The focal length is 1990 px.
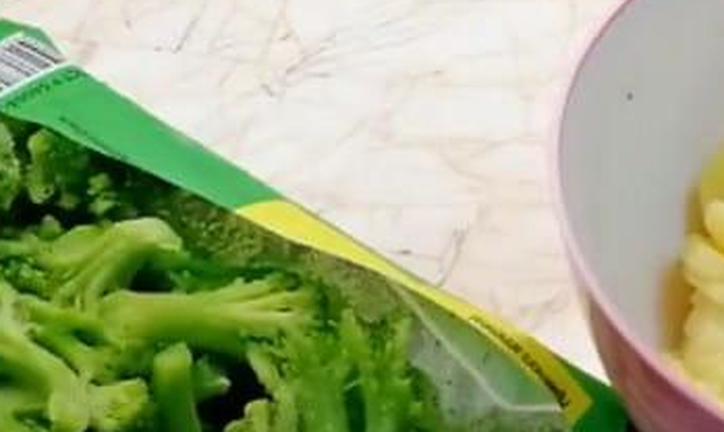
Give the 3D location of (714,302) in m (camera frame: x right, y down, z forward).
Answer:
(0.11, 0.03, 0.60)

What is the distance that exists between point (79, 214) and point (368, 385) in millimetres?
129

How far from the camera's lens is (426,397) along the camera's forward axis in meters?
0.58

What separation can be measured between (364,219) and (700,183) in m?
0.15

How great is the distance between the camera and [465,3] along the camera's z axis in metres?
0.87

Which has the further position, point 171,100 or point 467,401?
point 171,100

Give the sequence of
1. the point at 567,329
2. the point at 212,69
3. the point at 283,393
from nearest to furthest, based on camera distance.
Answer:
the point at 283,393, the point at 567,329, the point at 212,69

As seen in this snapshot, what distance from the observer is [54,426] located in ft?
1.76

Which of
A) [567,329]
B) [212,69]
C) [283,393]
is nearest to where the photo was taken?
[283,393]

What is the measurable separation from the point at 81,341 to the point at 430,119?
264mm

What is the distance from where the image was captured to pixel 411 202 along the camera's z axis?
754 mm

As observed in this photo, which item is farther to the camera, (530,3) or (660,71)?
(530,3)

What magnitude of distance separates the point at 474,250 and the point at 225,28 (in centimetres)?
19

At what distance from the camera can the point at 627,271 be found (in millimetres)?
607

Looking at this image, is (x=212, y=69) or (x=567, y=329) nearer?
(x=567, y=329)

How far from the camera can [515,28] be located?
850 mm

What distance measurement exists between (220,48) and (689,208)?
10.7 inches

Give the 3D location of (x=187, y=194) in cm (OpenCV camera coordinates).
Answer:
(-6, -1, 63)

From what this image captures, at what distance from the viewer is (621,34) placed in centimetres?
62

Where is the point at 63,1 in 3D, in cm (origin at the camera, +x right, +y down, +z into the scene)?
(-13, -9, 88)

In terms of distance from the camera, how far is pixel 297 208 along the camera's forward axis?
635 mm

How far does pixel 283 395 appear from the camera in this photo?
22.1 inches

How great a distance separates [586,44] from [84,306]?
17 cm
